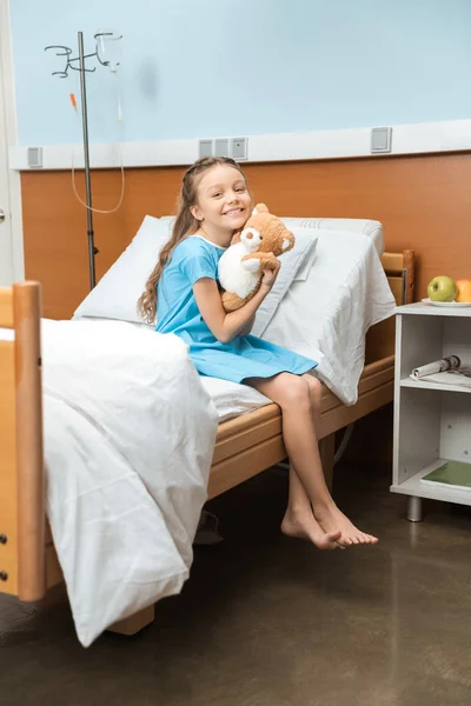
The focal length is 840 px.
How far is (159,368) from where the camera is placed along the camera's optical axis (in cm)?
136

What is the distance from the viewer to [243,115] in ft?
9.18

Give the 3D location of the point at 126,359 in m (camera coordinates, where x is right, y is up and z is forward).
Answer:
(-0.18, -0.01, 1.34)

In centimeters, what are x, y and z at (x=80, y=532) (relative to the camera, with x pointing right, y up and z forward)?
(-22, -26, 121)

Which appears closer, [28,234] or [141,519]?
[141,519]

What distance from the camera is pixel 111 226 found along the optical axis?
10.4 feet

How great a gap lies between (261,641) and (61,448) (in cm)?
63

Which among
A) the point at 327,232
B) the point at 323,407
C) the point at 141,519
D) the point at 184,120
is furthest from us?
the point at 184,120

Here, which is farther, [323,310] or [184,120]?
[184,120]

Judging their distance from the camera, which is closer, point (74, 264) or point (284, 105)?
point (284, 105)

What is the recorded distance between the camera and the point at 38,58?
3.23 m

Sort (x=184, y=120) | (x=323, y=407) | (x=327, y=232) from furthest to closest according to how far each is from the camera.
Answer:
1. (x=184, y=120)
2. (x=327, y=232)
3. (x=323, y=407)

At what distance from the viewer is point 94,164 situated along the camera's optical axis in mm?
3152

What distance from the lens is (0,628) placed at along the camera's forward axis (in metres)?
1.65

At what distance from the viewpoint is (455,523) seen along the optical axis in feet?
7.43

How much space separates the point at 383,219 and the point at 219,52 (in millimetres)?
811

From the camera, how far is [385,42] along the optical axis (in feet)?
8.20

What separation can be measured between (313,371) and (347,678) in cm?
80

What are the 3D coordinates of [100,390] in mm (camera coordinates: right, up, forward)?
(-215, -59, 1331)

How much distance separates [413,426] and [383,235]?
1.94 feet

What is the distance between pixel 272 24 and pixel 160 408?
1784 mm

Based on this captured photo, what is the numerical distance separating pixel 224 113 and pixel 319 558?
156 centimetres

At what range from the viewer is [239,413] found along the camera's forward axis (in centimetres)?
180
